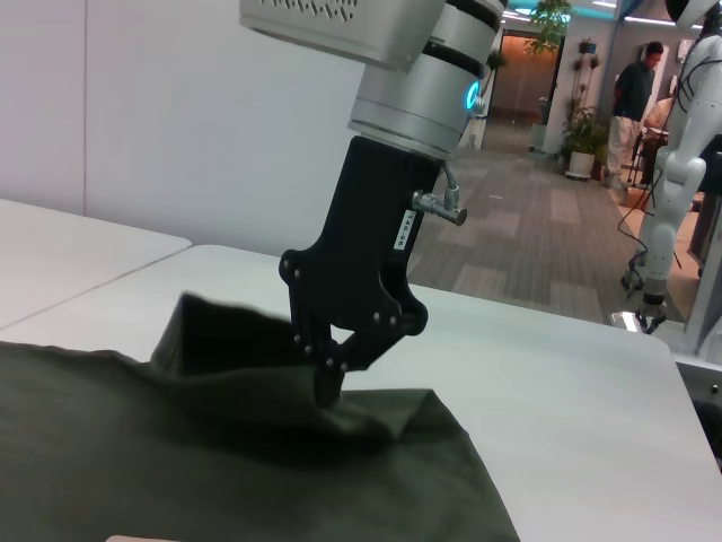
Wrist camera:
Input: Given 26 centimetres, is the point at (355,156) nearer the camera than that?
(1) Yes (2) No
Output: 2
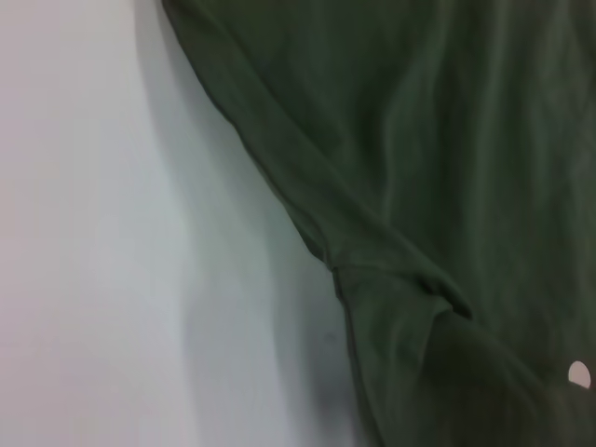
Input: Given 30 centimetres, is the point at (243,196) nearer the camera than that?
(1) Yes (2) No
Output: 1
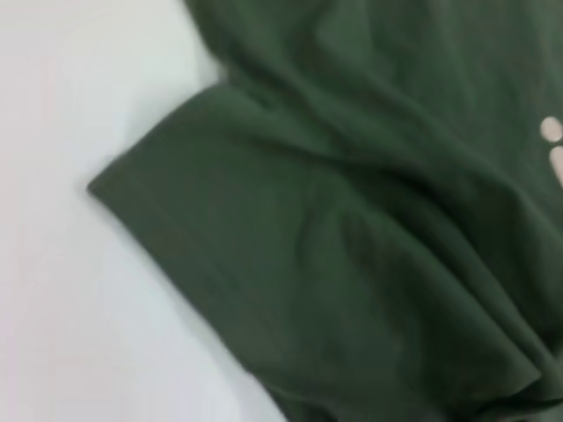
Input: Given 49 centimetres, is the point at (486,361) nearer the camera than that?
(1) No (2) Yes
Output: 2
